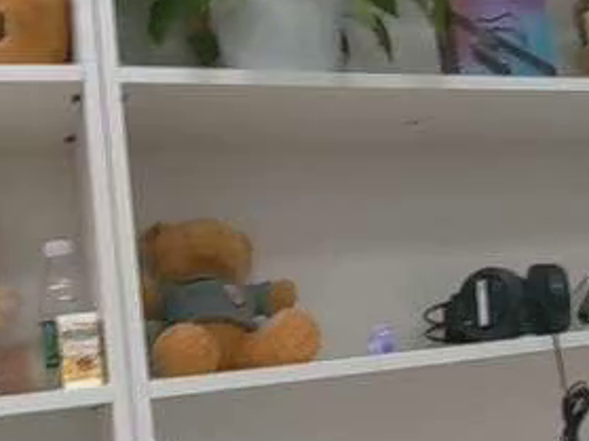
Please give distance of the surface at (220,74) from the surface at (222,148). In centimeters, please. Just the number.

23.1

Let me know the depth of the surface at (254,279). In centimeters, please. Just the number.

116.8

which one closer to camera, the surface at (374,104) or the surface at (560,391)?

surface at (374,104)

